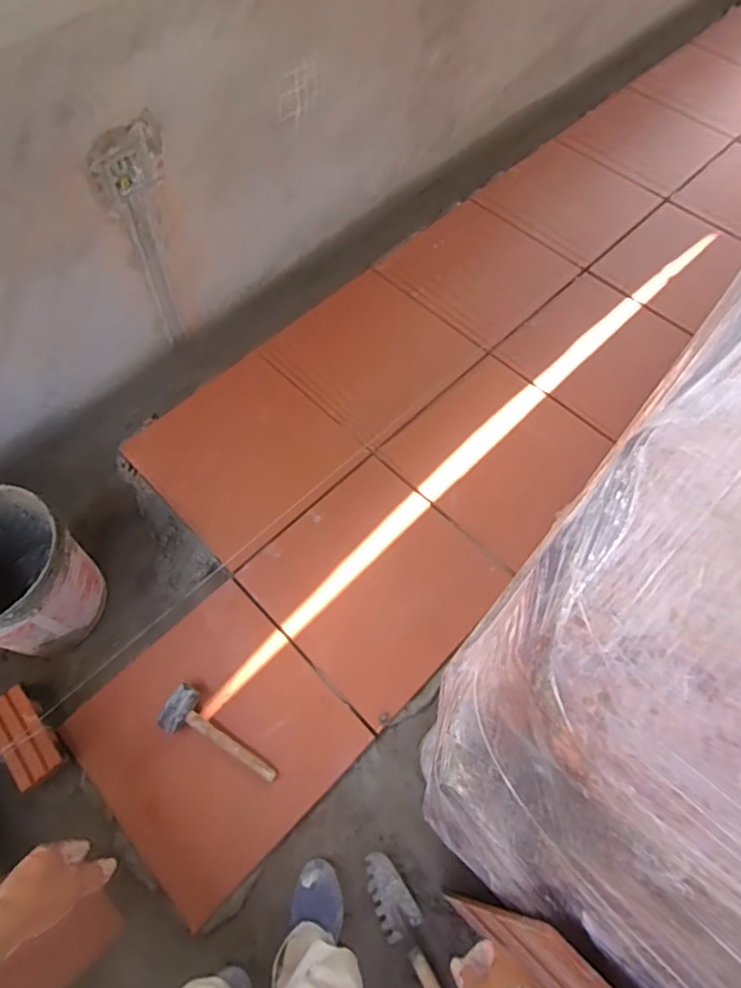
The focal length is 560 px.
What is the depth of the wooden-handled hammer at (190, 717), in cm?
121.9
